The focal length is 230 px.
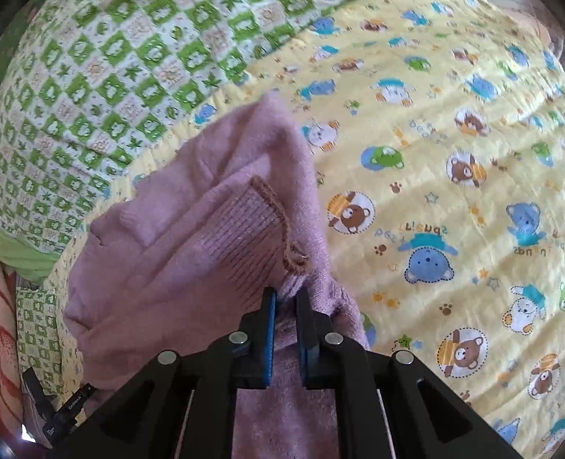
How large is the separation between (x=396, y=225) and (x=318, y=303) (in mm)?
74

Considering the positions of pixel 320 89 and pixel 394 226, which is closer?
pixel 394 226

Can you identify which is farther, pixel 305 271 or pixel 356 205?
pixel 356 205

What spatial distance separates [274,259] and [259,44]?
29.8 cm

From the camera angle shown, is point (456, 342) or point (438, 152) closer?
point (456, 342)

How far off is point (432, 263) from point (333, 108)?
0.476 feet

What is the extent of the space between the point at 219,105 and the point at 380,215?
25.6 cm

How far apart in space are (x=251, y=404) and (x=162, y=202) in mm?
211

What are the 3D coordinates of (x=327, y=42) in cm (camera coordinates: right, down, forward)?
(5.6, -23.4, 21.5)

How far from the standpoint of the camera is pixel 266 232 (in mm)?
130

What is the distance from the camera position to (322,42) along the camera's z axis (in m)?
0.22

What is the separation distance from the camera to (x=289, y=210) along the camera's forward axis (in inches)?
5.21

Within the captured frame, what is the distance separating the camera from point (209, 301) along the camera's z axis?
14.6 centimetres

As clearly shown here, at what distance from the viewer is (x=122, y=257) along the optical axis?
0.768ft

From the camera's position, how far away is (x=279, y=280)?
4.41 inches

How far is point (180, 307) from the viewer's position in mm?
157

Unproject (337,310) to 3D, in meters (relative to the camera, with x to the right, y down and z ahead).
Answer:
(0.030, 0.043, 0.115)

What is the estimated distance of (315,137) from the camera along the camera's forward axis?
17.7 cm

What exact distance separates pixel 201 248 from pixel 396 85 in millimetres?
209

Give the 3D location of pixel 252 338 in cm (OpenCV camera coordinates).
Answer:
(-1.1, 3.8, 7.4)

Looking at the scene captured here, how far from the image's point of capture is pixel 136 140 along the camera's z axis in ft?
1.01

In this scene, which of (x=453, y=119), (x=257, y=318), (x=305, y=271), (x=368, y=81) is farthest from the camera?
(x=368, y=81)

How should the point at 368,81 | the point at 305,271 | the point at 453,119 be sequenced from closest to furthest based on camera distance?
the point at 305,271
the point at 453,119
the point at 368,81
